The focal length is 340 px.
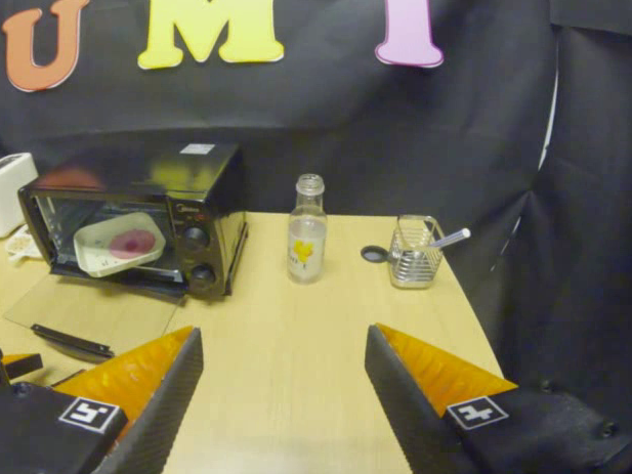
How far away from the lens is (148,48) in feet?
1.895

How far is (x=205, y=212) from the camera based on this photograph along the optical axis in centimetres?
39.1

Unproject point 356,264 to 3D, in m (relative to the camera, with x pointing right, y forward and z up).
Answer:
(0.075, 0.597, -0.058)

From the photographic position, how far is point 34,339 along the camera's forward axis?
0.345 m

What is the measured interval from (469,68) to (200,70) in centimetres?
64.6

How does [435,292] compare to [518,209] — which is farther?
[518,209]

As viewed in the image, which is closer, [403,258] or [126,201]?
[126,201]

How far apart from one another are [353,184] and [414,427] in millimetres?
742

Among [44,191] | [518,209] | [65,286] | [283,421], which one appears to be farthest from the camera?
[518,209]

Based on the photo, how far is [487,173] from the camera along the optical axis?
0.775m

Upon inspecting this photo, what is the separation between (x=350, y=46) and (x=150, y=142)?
0.555 metres

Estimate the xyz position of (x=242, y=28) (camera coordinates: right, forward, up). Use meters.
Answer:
(-0.153, 0.583, 0.529)

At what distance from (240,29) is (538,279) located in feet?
3.445

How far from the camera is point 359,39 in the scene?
0.603 m

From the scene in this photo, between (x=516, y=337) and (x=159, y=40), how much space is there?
132.7cm

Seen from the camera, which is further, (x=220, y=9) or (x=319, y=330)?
(x=220, y=9)

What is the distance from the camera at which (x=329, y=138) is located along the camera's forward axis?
2.393 feet

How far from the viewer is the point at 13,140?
24.52 inches

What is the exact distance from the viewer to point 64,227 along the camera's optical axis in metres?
0.466

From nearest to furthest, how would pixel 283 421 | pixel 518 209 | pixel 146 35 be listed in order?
pixel 283 421, pixel 146 35, pixel 518 209

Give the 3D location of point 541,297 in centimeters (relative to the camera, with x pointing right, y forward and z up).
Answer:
(62.7, 73.7, -20.4)

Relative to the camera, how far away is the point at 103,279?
0.460 meters

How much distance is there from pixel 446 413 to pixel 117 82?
2.816 feet
